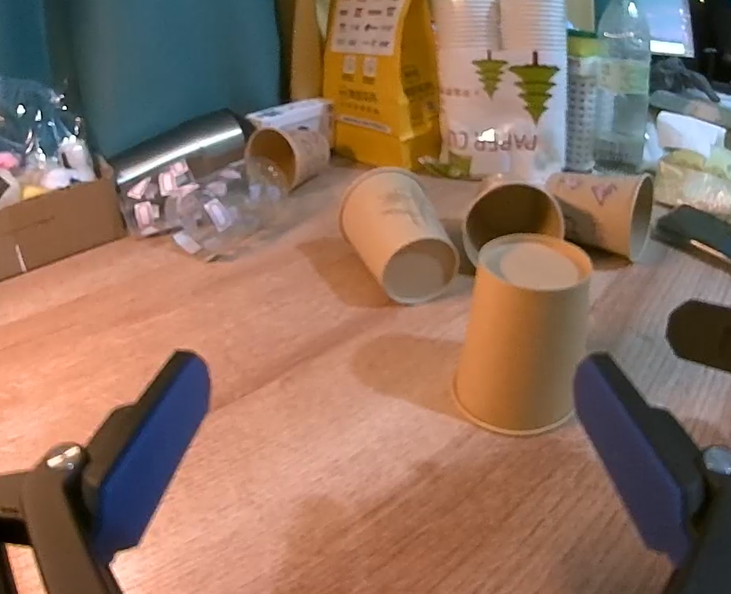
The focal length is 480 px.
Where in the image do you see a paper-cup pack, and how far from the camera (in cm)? <501, 74>, 43.1 cm
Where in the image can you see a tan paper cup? <522, 334>
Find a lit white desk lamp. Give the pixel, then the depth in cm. I can't see the lit white desk lamp here.
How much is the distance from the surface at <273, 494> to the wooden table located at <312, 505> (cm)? The distance is about 1.8 cm.
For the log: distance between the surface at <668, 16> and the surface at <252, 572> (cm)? I get 185.9 cm.
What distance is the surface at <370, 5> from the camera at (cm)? It's about 47.7 cm away.
